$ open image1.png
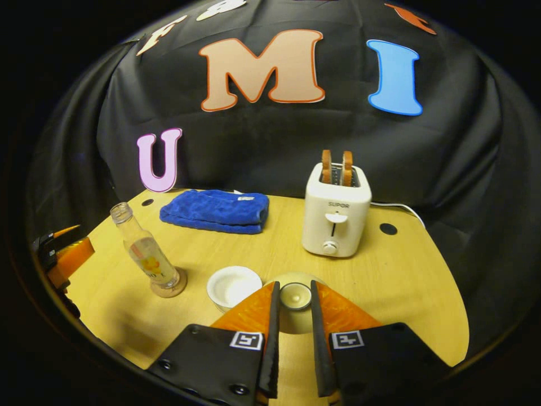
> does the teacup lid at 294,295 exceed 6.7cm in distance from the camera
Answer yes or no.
Yes.
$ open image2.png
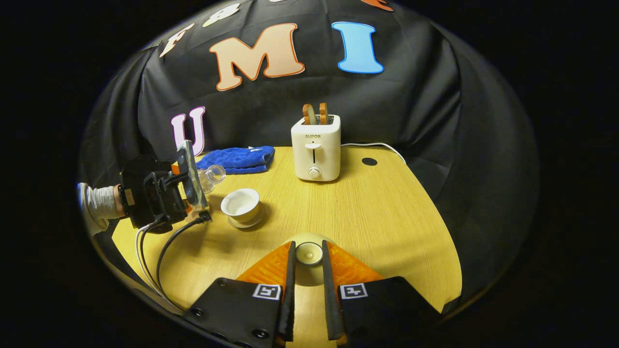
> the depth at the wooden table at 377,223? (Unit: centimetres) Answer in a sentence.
The photo places the wooden table at 377,223 at a depth of 29.5cm.
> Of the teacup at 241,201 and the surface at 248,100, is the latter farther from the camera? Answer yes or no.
Yes.
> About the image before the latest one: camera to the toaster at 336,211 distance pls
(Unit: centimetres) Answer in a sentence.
The toaster at 336,211 appears at a camera distance of 29.7cm.
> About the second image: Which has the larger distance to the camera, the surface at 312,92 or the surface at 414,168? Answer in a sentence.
Comparing the surface at 414,168 and the surface at 312,92, the more distant object is the surface at 414,168.
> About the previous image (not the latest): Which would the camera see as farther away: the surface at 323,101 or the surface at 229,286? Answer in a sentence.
Of the surface at 323,101 and the surface at 229,286, the camera is farther from the surface at 323,101.
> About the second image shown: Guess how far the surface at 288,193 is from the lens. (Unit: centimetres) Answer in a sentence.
The surface at 288,193 lies at roughly 40.6cm from the camera.
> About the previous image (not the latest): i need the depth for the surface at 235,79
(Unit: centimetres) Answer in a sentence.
The z-distance from the camera to the surface at 235,79 is 41.5cm.
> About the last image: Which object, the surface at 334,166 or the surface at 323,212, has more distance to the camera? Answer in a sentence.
Looking at the surface at 334,166 and the surface at 323,212, the one further back is the surface at 334,166.
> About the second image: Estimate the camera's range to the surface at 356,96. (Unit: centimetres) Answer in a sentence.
The surface at 356,96 has a depth from the camera of 47.2cm.
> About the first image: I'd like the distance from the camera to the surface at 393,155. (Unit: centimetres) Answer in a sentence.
The photo places the surface at 393,155 at a depth of 41.0cm.
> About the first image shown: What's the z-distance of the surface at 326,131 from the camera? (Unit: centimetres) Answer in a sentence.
Looking through the camera, the surface at 326,131 is about 46.0cm away.
